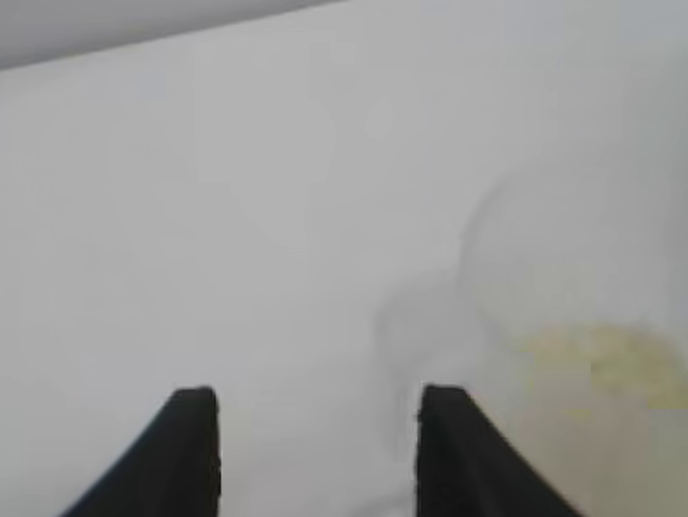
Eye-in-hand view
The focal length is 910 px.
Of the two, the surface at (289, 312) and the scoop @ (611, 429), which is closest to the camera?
The scoop @ (611, 429).
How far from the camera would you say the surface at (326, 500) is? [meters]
The surface at (326, 500) sits about 0.232m away.
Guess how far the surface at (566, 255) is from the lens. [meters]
The camera is 0.291m from the surface at (566, 255).
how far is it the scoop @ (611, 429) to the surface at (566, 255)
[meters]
Roughly 0.067m.
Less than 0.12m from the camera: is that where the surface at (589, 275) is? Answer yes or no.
no
